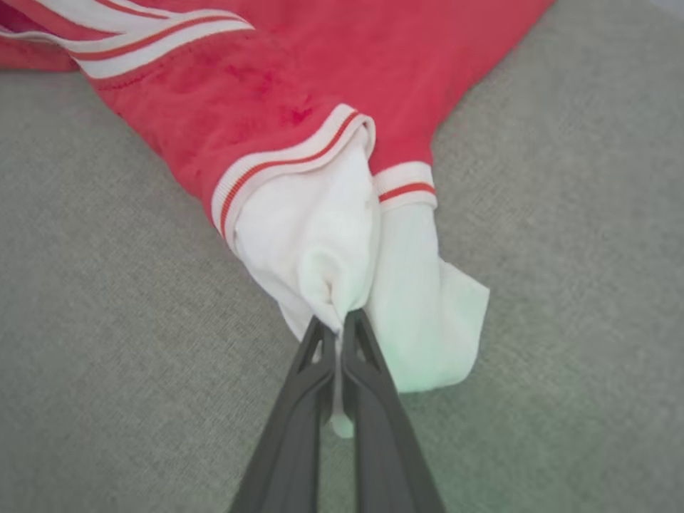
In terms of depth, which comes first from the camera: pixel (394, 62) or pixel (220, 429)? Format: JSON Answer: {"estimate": "pixel (220, 429)"}
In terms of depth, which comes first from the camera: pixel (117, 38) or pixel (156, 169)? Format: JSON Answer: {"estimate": "pixel (117, 38)"}
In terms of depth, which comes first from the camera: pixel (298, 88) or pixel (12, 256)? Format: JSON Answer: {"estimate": "pixel (298, 88)"}
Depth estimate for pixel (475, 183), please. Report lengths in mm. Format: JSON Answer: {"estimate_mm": 167}
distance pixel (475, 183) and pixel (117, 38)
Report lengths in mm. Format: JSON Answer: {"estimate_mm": 171}
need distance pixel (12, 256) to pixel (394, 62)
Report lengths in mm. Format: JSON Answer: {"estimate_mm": 215}
